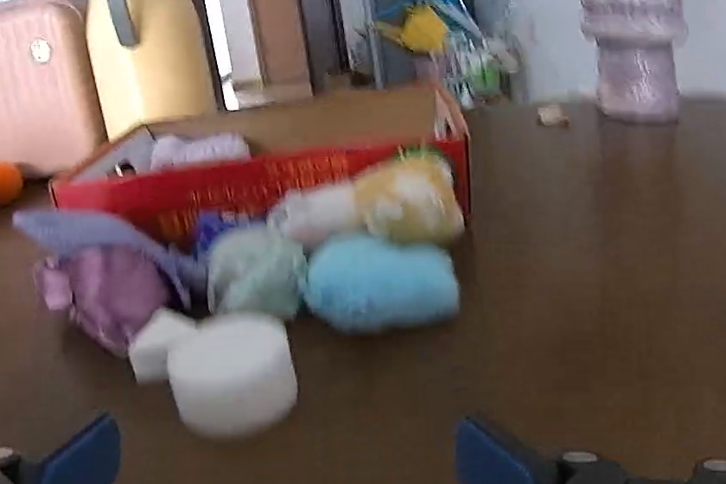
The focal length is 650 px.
<question>Facing the lens head-on, would the white round sponge near [233, 373] be off to your left or right?</question>
<answer>right</answer>
<question>Is it untrue that the white round sponge near [233, 373] is not left of the yellow plush near [406, 187]?</question>
<answer>yes</answer>
<question>Packing a shelf left to right in the order shown in the photo, does the yellow plush near [406, 187] go in after or before the purple pouch near [108, 296]?</question>
<answer>after</answer>
